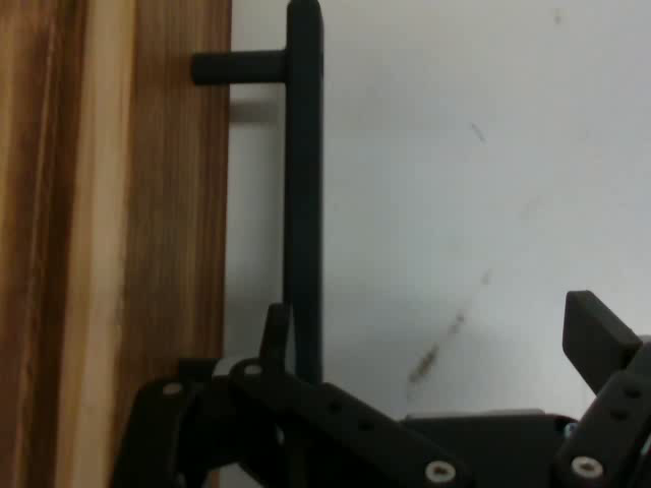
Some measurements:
Is the handle bar near (x=303, y=203) less than 39 centimetres out from the lens? Return a boolean. Answer: true
Need depth of the spot at (x=416, y=312) from the camera. Measure in centimetres. Just the number. Answer: 27.4
How far is the spot at (x=447, y=315) from where the picture was taken in centimetres? Just the number. Answer: 27.2
Has the spot at (x=614, y=38) got more than 50 centimetres of space between it and the camera? Return a boolean. Answer: false
the depth at the spot at (x=518, y=219) in centimetres? Just the number. Answer: 27.6
How far is the spot at (x=533, y=300) from where the picture was taken in centimetres? Just the number. Answer: 26.9
